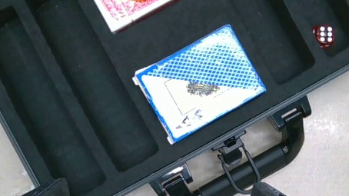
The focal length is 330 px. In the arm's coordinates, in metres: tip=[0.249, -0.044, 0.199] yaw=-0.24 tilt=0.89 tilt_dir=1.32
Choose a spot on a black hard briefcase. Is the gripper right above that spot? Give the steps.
Black hard briefcase: at (77, 93)
Going straight down, the gripper lands at: (164, 169)
Offset right in the image ≈ -0.078 m
Offset up in the image ≈ 0.066 m
Image right, in the arm's axes = (cos(yaw), sin(yaw)) = (cos(-0.24), sin(-0.24)) = (0.971, -0.238)
Image up, in the arm's axes = (-sin(yaw), cos(yaw)) = (0.238, 0.971)
Move = offset right * image right + offset up * image up = -0.078 * (0.971, -0.238) + 0.066 * (0.238, 0.971) = (-0.060, 0.083) m
New position = tip + move = (0.249, -0.044) + (-0.060, 0.083) = (0.189, 0.039) m
Distance to move = sqrt((-0.060)^2 + 0.083^2) = 0.102 m
Lined up (within 0.02 m)? 0.102 >= 0.02, so no
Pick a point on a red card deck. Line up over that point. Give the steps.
Red card deck: at (102, 11)
Going straight down, the gripper lands at: (164, 169)
Offset right in the image ≈ -0.053 m
Offset up in the image ≈ 0.134 m
Image right, in the arm's axes = (cos(yaw), sin(yaw)) = (cos(-0.24), sin(-0.24)) = (0.971, -0.238)
Image up, in the arm's axes = (-sin(yaw), cos(yaw)) = (0.238, 0.971)
Move = offset right * image right + offset up * image up = -0.053 * (0.971, -0.238) + 0.134 * (0.238, 0.971) = (-0.020, 0.143) m
New position = tip + move = (0.249, -0.044) + (-0.020, 0.143) = (0.229, 0.099) m
Distance to move = sqrt((-0.020)^2 + 0.143^2) = 0.144 m
Already lined up (within 0.02 m)? 0.144 >= 0.02, so no
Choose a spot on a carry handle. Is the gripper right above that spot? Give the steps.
Carry handle: at (238, 177)
Going straight down, the gripper lands at: (164, 169)
Offset right in the image ≈ 0.070 m
Offset up in the image ≈ -0.010 m
Image right, in the arm's axes = (cos(yaw), sin(yaw)) = (cos(-0.24), sin(-0.24)) = (0.971, -0.238)
Image up, in the arm's axes = (-sin(yaw), cos(yaw)) = (0.238, 0.971)
Move = offset right * image right + offset up * image up = 0.070 * (0.971, -0.238) + (-0.010) * (0.238, 0.971) = (0.066, -0.026) m
New position = tip + move = (0.249, -0.044) + (0.066, -0.026) = (0.315, -0.070) m
Distance to move = sqrt(0.066^2 + (-0.026)^2) = 0.071 m
Lined up (within 0.02 m)? 0.071 >= 0.02, so no
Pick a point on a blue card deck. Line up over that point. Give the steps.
Blue card deck: at (201, 81)
Going straight down, the gripper lands at: (164, 169)
Offset right in the image ≈ 0.031 m
Offset up in the image ≈ 0.075 m
Image right, in the arm's axes = (cos(yaw), sin(yaw)) = (cos(-0.24), sin(-0.24)) = (0.971, -0.238)
Image up, in the arm's axes = (-sin(yaw), cos(yaw)) = (0.238, 0.971)
Move = offset right * image right + offset up * image up = 0.031 * (0.971, -0.238) + 0.075 * (0.238, 0.971) = (0.048, 0.065) m
New position = tip + move = (0.249, -0.044) + (0.048, 0.065) = (0.297, 0.021) m
Distance to move = sqrt(0.048^2 + 0.065^2) = 0.081 m
Already lined up (within 0.02 m)? 0.081 >= 0.02, so no
